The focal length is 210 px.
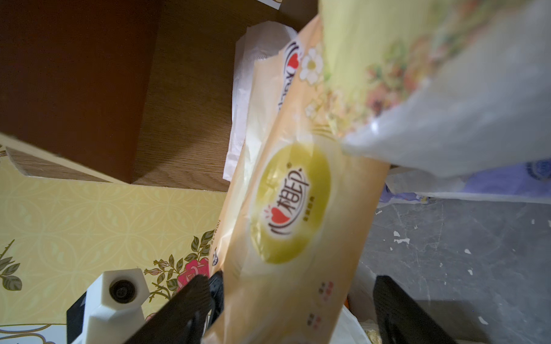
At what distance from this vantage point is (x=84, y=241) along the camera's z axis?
0.625m

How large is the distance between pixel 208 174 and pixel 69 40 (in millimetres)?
149

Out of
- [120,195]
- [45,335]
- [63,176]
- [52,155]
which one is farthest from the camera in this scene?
[120,195]

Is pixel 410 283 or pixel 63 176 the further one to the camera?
pixel 410 283

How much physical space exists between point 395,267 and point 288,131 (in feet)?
0.900

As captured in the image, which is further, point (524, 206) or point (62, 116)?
point (524, 206)

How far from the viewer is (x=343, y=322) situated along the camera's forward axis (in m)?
0.265

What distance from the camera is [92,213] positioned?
65.8 centimetres

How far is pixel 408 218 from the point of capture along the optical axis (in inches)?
10.03

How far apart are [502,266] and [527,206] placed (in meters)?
0.053

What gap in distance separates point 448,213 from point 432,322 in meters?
0.201

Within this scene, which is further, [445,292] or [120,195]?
[120,195]

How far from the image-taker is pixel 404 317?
0.070m

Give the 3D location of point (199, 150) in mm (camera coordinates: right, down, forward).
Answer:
(-87, -23, 242)

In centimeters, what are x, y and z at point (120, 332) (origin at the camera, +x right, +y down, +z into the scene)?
(-11.6, 11.2, 16.3)

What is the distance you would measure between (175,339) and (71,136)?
109 millimetres

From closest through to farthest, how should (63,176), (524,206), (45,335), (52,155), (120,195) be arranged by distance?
(52,155) < (524,206) < (63,176) < (45,335) < (120,195)

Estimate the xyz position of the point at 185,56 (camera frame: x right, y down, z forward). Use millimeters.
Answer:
(-106, -130, 252)

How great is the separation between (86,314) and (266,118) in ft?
0.610

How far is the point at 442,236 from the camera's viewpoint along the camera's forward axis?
215 millimetres

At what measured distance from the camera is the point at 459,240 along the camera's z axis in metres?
0.201

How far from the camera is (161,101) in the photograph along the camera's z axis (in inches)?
9.23

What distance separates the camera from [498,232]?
174 millimetres
